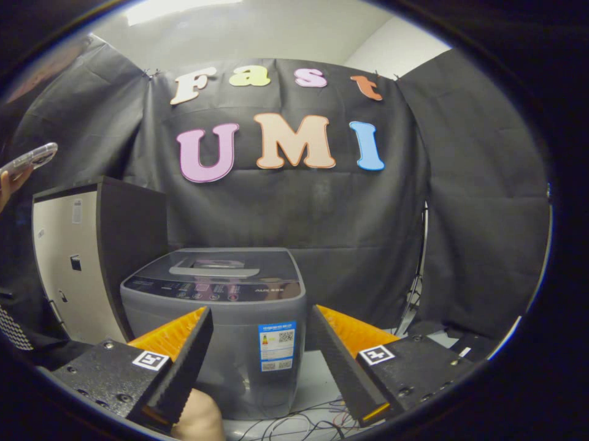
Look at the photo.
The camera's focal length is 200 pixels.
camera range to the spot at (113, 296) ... 0.12 meters
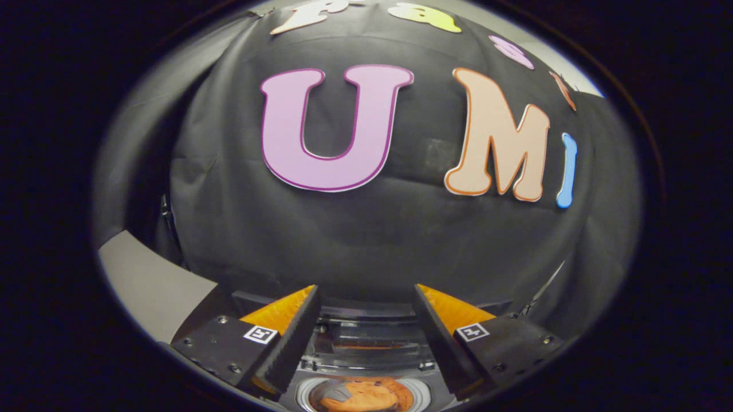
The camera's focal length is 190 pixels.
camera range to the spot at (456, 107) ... 0.26 meters
